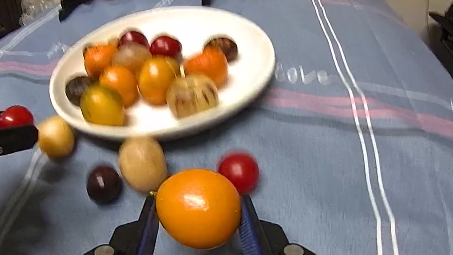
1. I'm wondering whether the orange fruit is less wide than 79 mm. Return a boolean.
True
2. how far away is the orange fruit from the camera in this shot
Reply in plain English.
Depth: 99 mm.
